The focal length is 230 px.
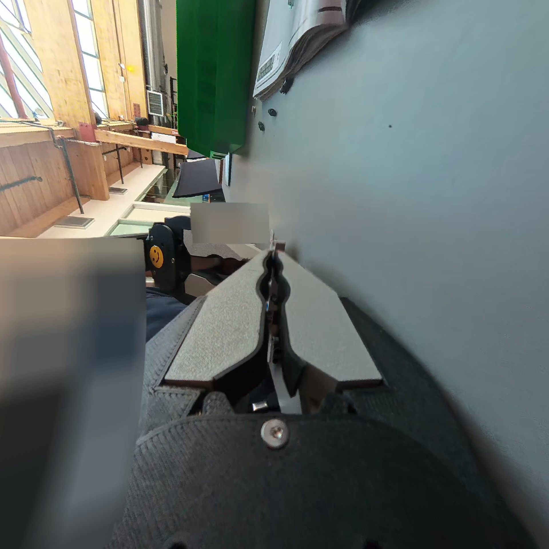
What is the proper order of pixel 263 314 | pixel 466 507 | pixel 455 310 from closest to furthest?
pixel 466 507
pixel 455 310
pixel 263 314

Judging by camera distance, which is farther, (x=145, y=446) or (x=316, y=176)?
(x=316, y=176)

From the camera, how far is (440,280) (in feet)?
0.22

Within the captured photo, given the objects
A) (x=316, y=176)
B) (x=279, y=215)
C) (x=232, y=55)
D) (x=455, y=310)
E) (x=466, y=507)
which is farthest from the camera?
(x=232, y=55)

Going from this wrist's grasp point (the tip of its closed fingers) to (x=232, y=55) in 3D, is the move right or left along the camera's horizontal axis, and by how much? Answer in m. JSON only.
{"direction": "left", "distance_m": 0.061}

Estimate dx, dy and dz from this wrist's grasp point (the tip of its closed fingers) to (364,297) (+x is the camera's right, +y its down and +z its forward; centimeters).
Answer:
(3.8, 2.4, -5.5)

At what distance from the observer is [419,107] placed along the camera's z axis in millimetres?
75

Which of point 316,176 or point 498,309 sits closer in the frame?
point 498,309

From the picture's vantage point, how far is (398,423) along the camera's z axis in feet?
0.18

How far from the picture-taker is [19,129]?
9.900 feet

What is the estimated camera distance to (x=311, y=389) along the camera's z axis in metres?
0.07

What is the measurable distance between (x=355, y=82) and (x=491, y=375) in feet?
0.41

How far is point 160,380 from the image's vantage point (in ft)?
0.21

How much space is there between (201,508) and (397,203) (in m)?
0.10

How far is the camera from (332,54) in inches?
4.98

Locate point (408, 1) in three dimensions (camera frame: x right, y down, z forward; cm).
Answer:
(4.6, -9.5, 8.0)

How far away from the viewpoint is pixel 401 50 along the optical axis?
0.08m

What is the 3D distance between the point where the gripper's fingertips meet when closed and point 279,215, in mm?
66

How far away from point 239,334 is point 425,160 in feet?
0.27

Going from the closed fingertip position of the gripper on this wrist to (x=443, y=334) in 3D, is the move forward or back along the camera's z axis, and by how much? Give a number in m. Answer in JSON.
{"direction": "back", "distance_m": 0.088}

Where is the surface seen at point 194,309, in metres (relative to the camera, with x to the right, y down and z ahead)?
(-0.031, 0.013, 0.089)

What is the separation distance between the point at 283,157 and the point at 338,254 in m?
0.12

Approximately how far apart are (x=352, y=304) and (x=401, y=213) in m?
0.04

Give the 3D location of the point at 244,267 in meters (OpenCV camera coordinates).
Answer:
(-0.015, -0.004, 0.115)

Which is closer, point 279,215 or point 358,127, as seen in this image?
point 358,127

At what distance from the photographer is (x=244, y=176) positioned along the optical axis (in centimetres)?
39.5

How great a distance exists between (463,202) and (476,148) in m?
0.01
